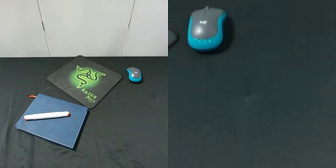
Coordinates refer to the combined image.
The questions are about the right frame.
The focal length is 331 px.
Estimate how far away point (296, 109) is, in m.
0.426
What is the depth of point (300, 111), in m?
0.424
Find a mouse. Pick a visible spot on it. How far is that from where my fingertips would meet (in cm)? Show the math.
Where the fingertips would meet: pixel (262, 142), depth ≈ 12.0 cm
Mouse: pixel (206, 28), depth ≈ 49.7 cm
Forward = object depth - fingertip depth = 49.7 - 12.0 = 37.7 cm
Right of the fingertips ≈ -7.6 cm
Down from the fingertips ≈ -7.6 cm
Total distance = √(forward² + right² + down²) = √(37.7² + (-7.6)² + (-7.6)²) = 39.2 cm
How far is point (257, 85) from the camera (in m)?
0.458
